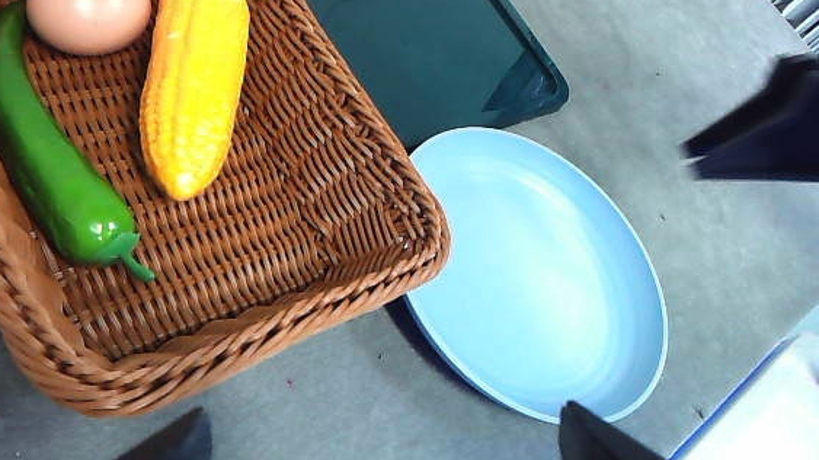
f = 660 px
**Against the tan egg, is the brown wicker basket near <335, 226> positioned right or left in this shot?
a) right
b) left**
a

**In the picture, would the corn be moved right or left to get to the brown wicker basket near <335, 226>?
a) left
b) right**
b

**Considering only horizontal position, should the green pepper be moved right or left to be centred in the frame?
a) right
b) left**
a

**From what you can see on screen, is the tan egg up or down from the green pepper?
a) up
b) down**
a

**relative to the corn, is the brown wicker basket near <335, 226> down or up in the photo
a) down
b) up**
a

